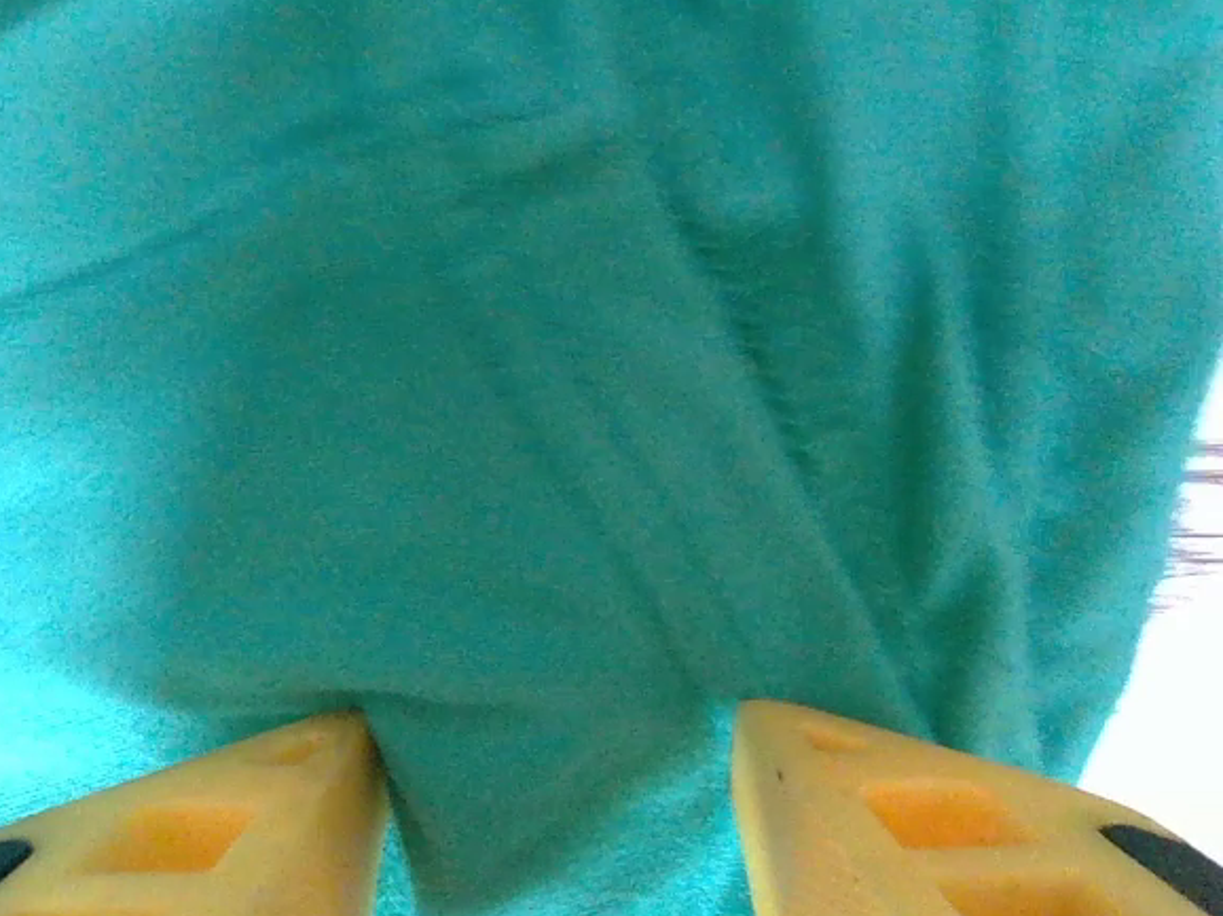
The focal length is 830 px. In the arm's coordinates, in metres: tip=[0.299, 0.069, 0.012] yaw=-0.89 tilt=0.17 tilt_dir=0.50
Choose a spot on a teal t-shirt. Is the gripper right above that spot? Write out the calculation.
Teal t-shirt: pixel (534, 343)
Where the gripper would land: (562, 741)
Error right in the picture ≈ -0.003 m
Error up in the picture ≈ 0.046 m
Picture right, in the arm's axes = (cos(yaw), sin(yaw)) = (cos(-0.89), sin(-0.89)) = (0.629, -0.777)
Picture up, in the arm's axes = (-sin(yaw), cos(yaw)) = (0.777, 0.629)
Move = error right × picture right + error up × picture up = -0.003 × (0.629, -0.777) + 0.046 × (0.777, 0.629) = (0.034, 0.031) m
New position = tip + move = (0.299, 0.069) + (0.034, 0.031) = (0.333, 0.100) m
Length of the move = √(0.034² + 0.031²) = 0.046 m
Lined up (within 0.02 m)? 0.046 ≥ 0.02, so no
